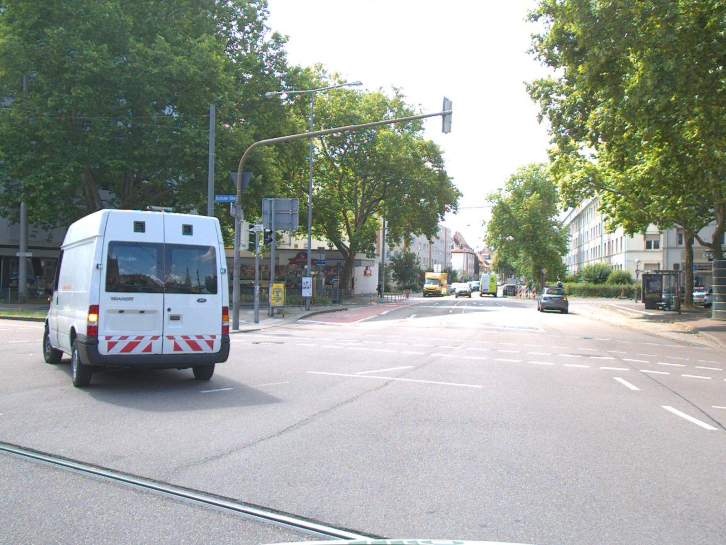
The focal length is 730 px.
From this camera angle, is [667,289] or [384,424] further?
[667,289]

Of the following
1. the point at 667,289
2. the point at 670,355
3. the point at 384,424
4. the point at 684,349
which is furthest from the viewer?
the point at 667,289

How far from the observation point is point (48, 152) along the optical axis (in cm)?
3561

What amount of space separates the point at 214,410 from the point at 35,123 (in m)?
29.6

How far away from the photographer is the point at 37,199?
120ft

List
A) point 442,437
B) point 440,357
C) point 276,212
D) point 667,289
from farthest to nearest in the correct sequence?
point 667,289 → point 276,212 → point 440,357 → point 442,437

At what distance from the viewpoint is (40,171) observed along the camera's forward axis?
1379 inches

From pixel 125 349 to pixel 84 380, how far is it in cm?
78

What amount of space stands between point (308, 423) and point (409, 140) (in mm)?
54219

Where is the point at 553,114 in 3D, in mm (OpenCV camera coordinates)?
(8786, -6952, 33712)

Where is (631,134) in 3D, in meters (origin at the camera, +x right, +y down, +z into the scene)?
(10.87, -5.31, 29.57)

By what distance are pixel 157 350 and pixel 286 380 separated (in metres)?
2.28

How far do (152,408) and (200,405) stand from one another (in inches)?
21.4

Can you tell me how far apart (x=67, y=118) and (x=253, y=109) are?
33.4 feet

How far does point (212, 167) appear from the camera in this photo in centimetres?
3359

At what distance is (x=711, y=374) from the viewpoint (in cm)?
1246

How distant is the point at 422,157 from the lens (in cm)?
5924

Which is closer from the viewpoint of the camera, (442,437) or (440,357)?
(442,437)

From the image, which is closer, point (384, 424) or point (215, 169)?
point (384, 424)

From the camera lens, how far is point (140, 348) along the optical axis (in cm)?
927

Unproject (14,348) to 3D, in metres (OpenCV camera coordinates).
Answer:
(-7.46, 1.55, 15.72)

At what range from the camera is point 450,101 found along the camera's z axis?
62.8 ft

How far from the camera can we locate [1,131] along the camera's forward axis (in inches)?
1361
